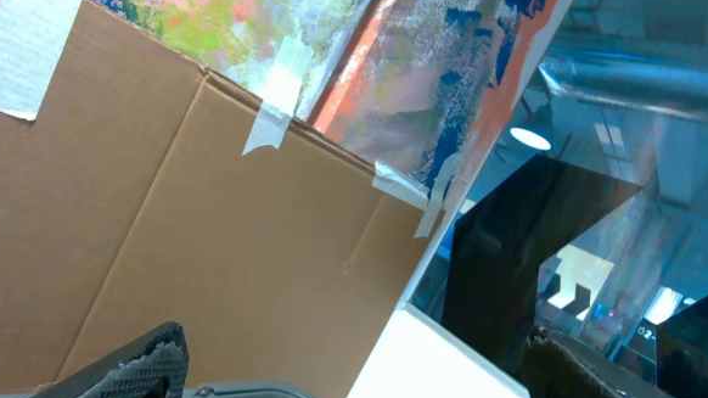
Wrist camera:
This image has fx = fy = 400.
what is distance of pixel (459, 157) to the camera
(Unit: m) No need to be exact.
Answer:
0.84 meters.
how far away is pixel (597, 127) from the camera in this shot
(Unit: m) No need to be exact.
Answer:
0.76 meters.
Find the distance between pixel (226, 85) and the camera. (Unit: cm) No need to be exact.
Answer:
47 centimeters.
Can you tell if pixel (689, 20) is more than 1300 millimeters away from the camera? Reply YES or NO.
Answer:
NO.
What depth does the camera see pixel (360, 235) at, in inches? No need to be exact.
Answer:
28 inches.
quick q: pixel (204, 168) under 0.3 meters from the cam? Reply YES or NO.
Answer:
NO.
